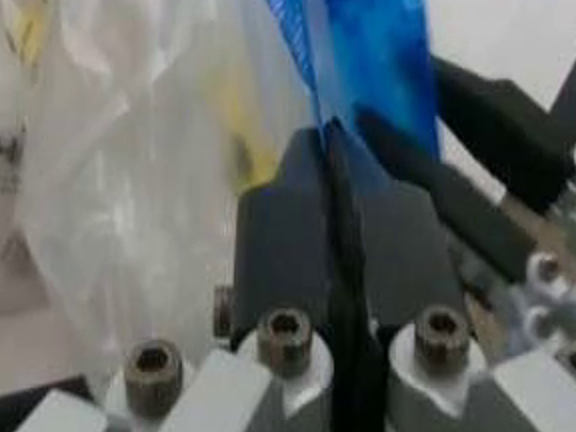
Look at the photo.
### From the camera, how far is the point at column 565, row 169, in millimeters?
219 mm

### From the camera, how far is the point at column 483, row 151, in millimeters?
222 mm

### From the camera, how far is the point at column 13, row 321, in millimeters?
511 mm

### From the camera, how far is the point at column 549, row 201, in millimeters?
225 mm

